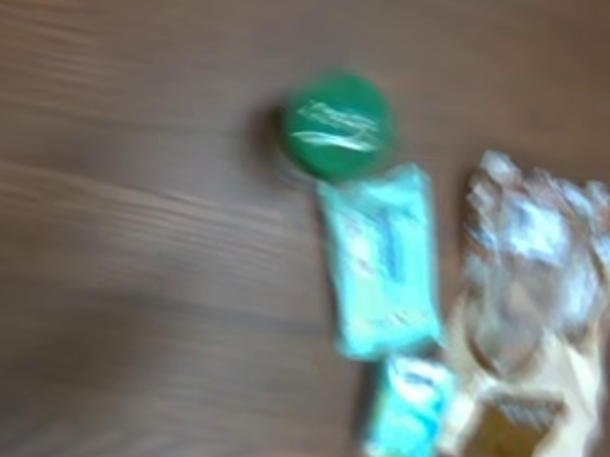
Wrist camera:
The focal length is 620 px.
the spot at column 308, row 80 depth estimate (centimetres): 45.0
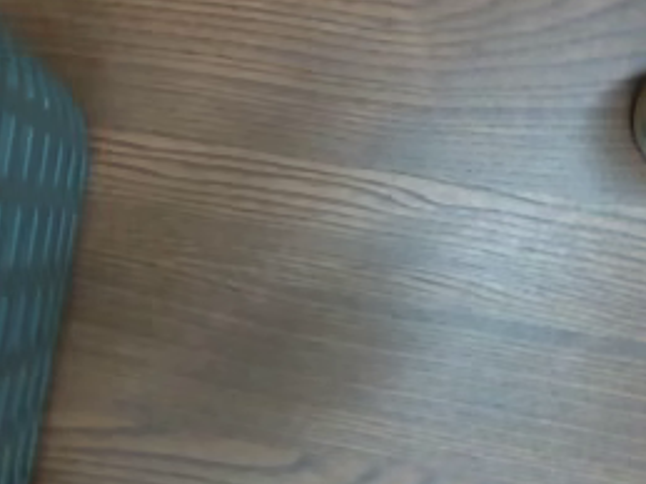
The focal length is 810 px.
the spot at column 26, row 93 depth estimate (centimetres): 32.0
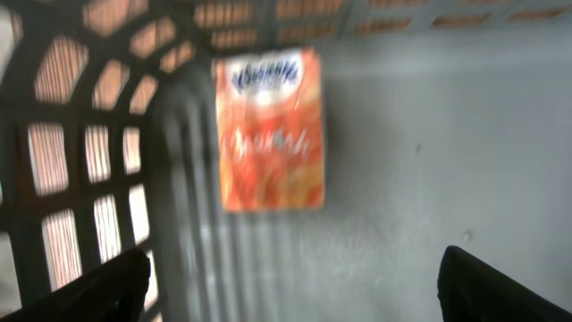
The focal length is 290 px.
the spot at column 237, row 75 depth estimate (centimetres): 14.0
